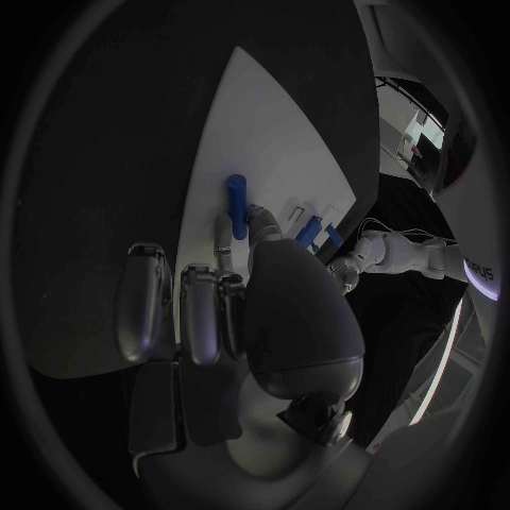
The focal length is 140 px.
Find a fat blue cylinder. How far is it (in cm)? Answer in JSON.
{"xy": [236, 185], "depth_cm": 10.0}
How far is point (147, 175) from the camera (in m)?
0.072
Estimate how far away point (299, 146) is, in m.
0.116
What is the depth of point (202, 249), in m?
0.138
